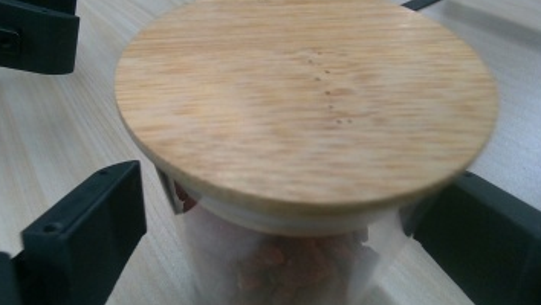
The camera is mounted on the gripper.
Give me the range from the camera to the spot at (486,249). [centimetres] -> 7.2
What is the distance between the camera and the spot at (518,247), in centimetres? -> 6.4
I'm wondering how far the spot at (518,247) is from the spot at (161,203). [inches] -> 6.3
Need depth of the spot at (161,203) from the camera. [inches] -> 7.2
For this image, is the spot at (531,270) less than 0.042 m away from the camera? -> No
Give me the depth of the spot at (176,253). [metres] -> 0.163
